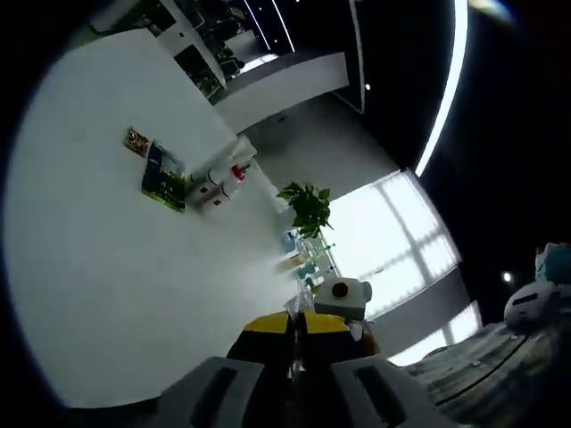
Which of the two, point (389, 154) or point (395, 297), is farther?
point (389, 154)

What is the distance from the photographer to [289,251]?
40.09 inches

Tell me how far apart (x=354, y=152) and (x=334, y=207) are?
1015 millimetres

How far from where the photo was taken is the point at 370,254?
2355mm

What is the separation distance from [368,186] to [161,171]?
106.48 inches

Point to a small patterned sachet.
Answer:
[136,140]

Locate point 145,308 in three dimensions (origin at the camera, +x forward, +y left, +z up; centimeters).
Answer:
(16.9, 19.1, -10.8)

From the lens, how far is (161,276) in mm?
224

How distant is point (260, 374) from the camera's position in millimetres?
51

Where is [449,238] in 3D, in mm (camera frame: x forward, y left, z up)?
(2071, -2281, -190)

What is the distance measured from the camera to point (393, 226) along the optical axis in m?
2.376

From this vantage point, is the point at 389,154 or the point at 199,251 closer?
the point at 199,251

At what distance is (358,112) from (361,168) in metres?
1.343

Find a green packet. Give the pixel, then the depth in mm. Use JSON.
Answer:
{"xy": [165, 175], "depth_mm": 312}

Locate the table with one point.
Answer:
(108, 294)

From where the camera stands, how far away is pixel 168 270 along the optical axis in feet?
0.794

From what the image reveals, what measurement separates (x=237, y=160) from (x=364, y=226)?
2381 millimetres

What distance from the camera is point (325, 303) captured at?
0.817 feet

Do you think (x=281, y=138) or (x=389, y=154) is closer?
(x=389, y=154)

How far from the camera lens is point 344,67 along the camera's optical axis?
2.086 m
